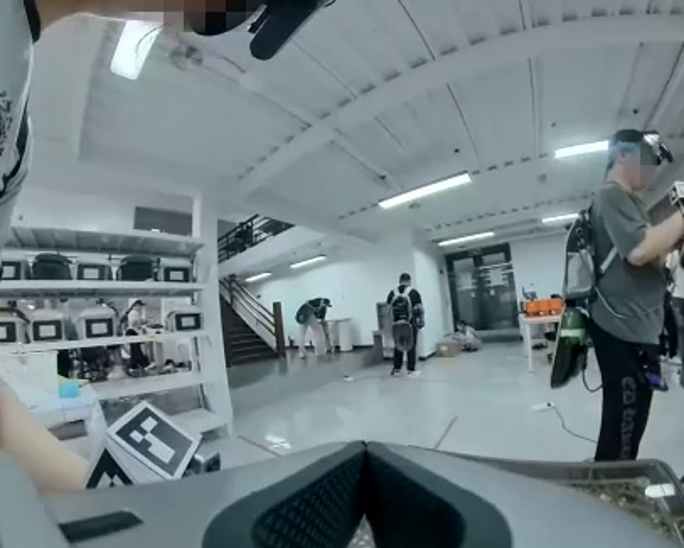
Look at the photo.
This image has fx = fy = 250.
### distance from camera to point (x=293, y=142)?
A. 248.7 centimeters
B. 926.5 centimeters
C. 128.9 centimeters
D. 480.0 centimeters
A.

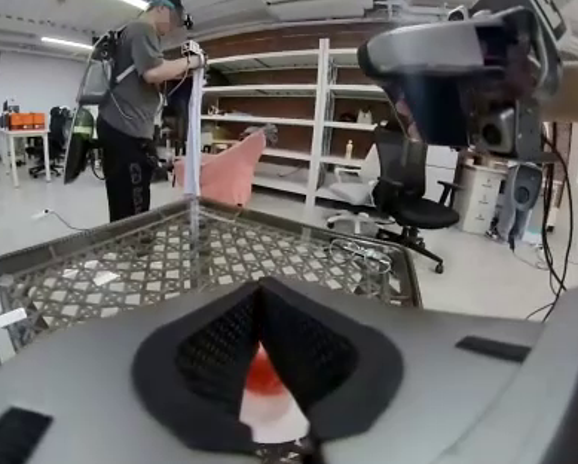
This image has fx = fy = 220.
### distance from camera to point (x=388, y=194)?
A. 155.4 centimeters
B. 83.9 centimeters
A.

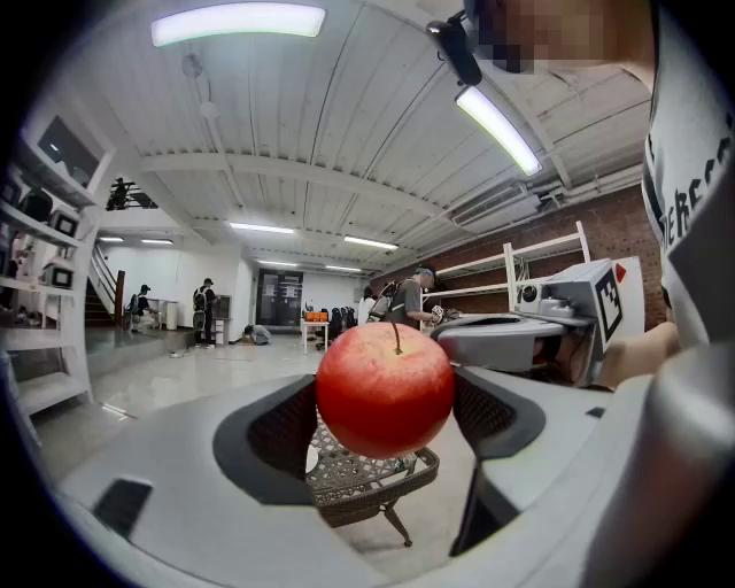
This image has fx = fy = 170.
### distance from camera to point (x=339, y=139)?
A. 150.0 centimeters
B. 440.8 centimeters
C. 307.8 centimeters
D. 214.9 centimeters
A.

